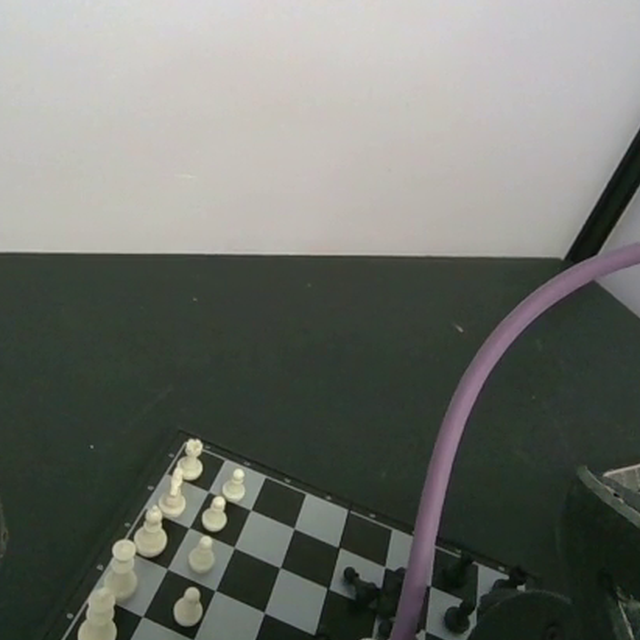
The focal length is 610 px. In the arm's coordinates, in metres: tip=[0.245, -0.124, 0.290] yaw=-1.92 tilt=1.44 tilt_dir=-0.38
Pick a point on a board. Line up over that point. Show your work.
Board: at (288, 541)
Going straight down, the gripper lands: below the picture
Error right in the picture ≈ 0.067 m
Error up in the picture ≈ 0.185 m
Picture right, in the arm's axes = (cos(yaw), sin(yaw)) = (cos(-1.92), sin(-1.92)) = (-0.342, -0.940)
Picture up, in the arm's axes = (-sin(yaw), cos(yaw)) = (0.940, -0.342)
Move = error right · picture right + error up · picture up = 0.067 · (-0.342, -0.940) + 0.185 · (0.940, -0.342) = (0.151, -0.126) m
Goal = tip + move = (0.245, -0.124) + (0.151, -0.126) = (0.396, -0.250) m
Distance to move = √(0.151² + (-0.126)²) = 0.197 m
Lined up before moving (within 0.02 m)? 0.197 ≥ 0.02, so no
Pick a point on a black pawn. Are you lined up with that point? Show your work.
Black pawn: at (452, 576)
Going straight down, the gripper lands: below the picture
Error right in the picture ≈ 0.177 m
Error up in the picture ≈ 0.173 m
Picture right, in the arm's axes = (cos(yaw), sin(yaw)) = (cos(-1.92), sin(-1.92)) = (-0.342, -0.940)
Picture up, in the arm's axes = (-sin(yaw), cos(yaw)) = (0.940, -0.342)
Move = error right · picture right + error up · picture up = 0.177 · (-0.342, -0.940) + 0.173 · (0.940, -0.342) = (0.102, -0.226) m
Goal = tip + move = (0.245, -0.124) + (0.102, -0.226) = (0.347, -0.350) m
Distance to move = √(0.102² + (-0.226)²) = 0.248 m
Lined up (within 0.02 m)? 0.248 ≥ 0.02, so no
